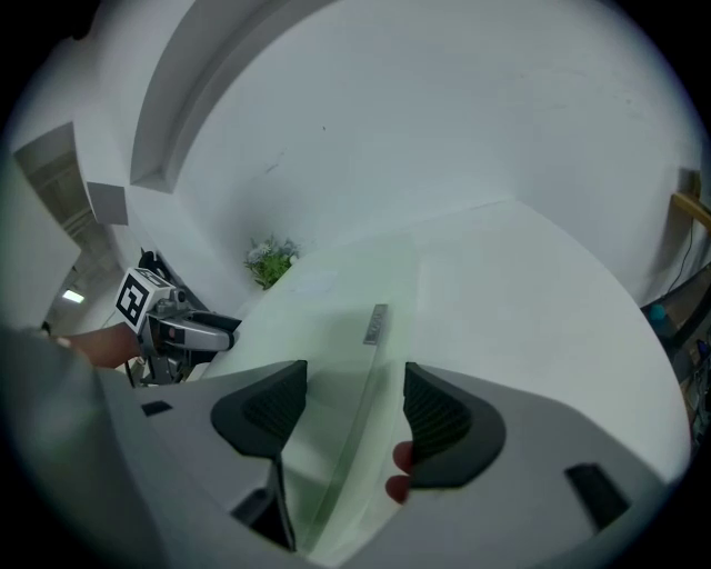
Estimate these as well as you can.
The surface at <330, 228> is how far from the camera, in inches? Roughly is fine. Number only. 18
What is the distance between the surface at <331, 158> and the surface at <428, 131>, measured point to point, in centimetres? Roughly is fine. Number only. 21
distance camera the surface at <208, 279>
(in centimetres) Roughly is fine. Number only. 63
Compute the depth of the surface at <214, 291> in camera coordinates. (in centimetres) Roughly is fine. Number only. 66
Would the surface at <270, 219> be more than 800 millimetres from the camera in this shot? Nope.
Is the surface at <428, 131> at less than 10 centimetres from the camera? Nope.
